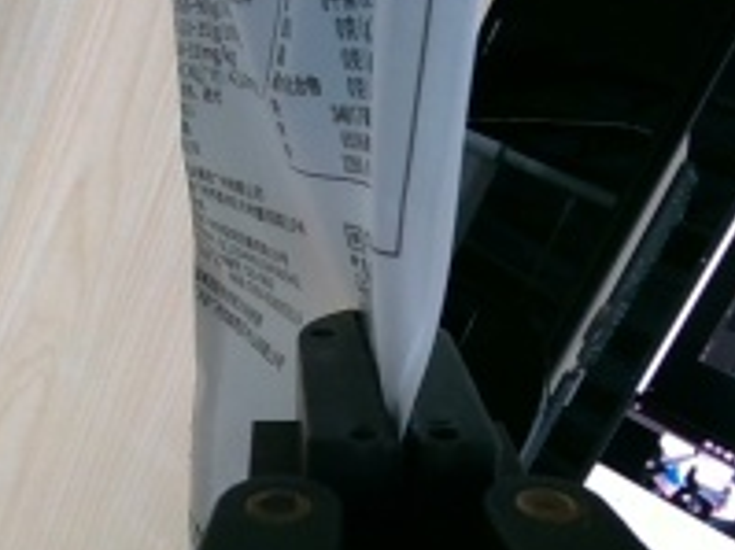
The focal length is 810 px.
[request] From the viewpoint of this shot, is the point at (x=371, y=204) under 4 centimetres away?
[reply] No
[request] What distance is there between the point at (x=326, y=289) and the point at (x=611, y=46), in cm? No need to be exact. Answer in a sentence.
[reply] I'd say 184 centimetres.
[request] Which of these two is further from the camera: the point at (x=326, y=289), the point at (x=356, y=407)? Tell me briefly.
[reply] The point at (x=326, y=289), by depth.
